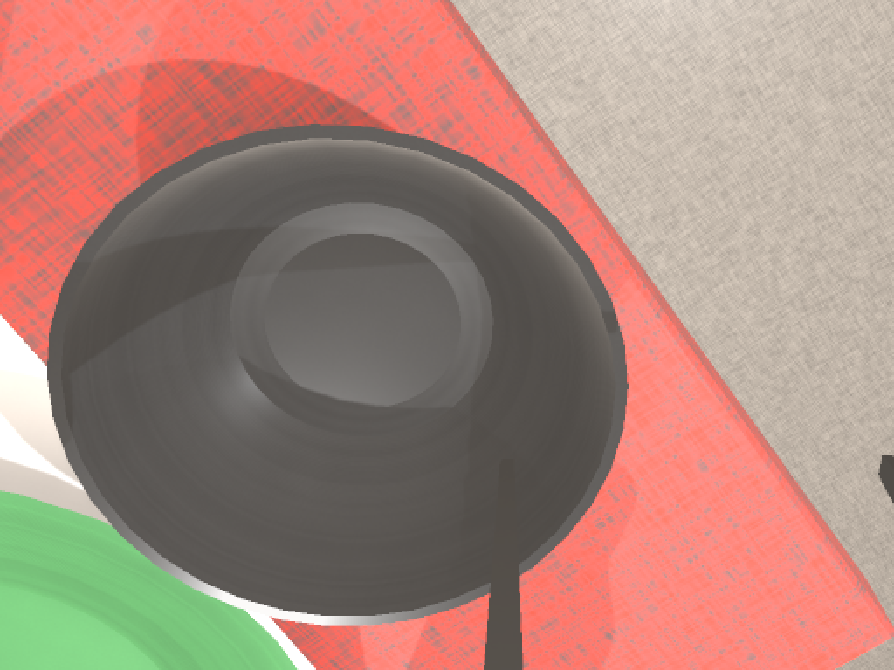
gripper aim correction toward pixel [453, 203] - left 4.5 centimeters, up 1.8 centimeters
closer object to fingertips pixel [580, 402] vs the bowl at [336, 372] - pixel [580, 402]
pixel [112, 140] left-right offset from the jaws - left 12.9 centimeters
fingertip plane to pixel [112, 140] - 9.6 centimeters
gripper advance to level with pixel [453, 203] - 8.4 centimeters
